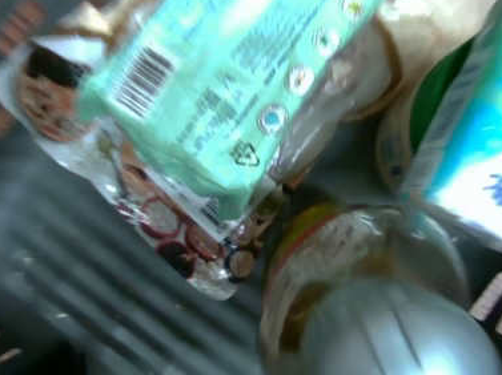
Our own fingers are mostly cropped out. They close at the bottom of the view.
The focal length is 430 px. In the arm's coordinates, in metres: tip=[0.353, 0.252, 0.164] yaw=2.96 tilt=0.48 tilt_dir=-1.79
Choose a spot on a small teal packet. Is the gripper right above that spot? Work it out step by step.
Small teal packet: at (204, 85)
Going straight down, the gripper lands at: (275, 282)
Offset right in the picture ~ -0.028 m
Offset up in the picture ~ 0.082 m
Picture right, in the arm's axes = (cos(yaw), sin(yaw)) = (cos(2.96), sin(2.96)) = (-0.984, 0.181)
Picture up, in the arm's axes = (-sin(yaw), cos(yaw)) = (-0.181, -0.984)
Move = offset right * picture right + offset up * picture up = -0.028 * (-0.984, 0.181) + 0.082 * (-0.181, -0.984) = (0.013, -0.086) m
New position = tip + move = (0.353, 0.252) + (0.013, -0.086) = (0.366, 0.166) m
Length of the move = sqrt(0.013**2 + (-0.086)**2) = 0.087 m
Lined up (within 0.02 m)? 0.087 >= 0.02, so no
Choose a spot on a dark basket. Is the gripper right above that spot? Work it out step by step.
Dark basket: at (5, 267)
Going straight down, the gripper lands at: (275, 282)
Offset right in the picture ~ -0.139 m
Offset up in the picture ~ 0.006 m
Picture right, in the arm's axes = (cos(yaw), sin(yaw)) = (cos(2.96), sin(2.96)) = (-0.984, 0.181)
Picture up, in the arm's axes = (-sin(yaw), cos(yaw)) = (-0.181, -0.984)
Move = offset right * picture right + offset up * picture up = -0.139 * (-0.984, 0.181) + 0.006 * (-0.181, -0.984) = (0.136, -0.031) m
New position = tip + move = (0.353, 0.252) + (0.136, -0.031) = (0.489, 0.221) m
Length of the move = sqrt(0.136**2 + (-0.031)**2) = 0.139 m
Lined up (within 0.02 m)? 0.139 >= 0.02, so no
